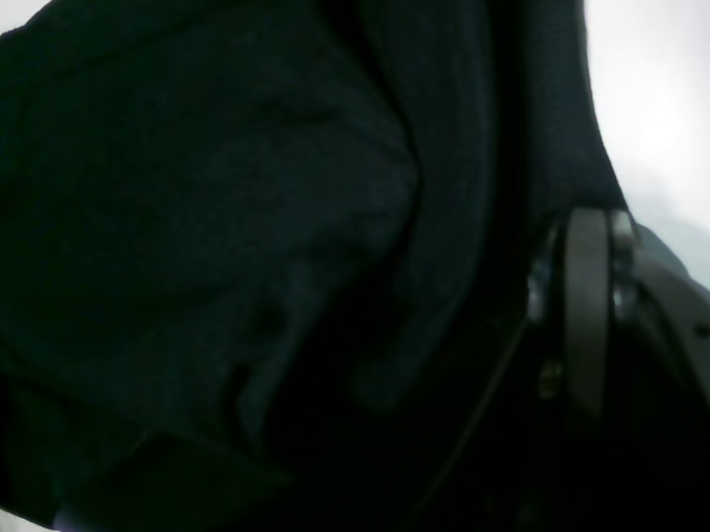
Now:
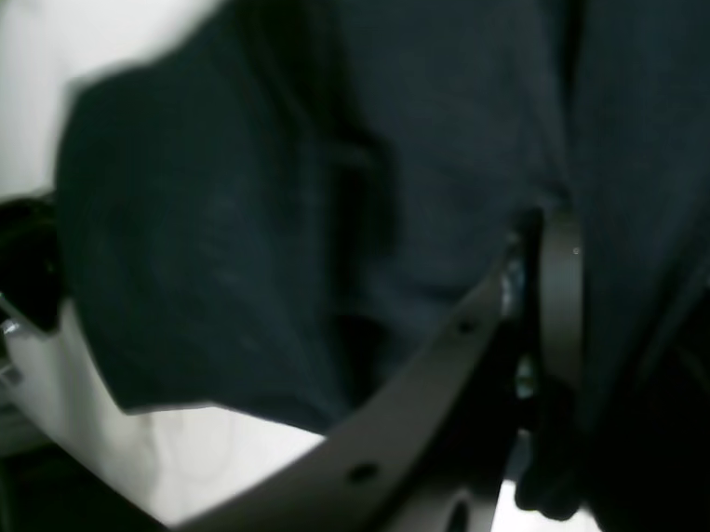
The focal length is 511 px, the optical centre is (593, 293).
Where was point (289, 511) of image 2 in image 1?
on the gripper
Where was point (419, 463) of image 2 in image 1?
on the gripper
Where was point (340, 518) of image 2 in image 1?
on the gripper
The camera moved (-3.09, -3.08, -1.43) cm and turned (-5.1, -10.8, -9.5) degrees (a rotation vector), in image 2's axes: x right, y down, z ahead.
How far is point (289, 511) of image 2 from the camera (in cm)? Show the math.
Same point in image 1: it moves with the camera, so can't triangulate
Estimated depth ~ 5.2 cm
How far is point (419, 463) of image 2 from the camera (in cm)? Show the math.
Same point in image 1: it moves with the camera, so can't triangulate
Estimated depth ~ 5.8 cm
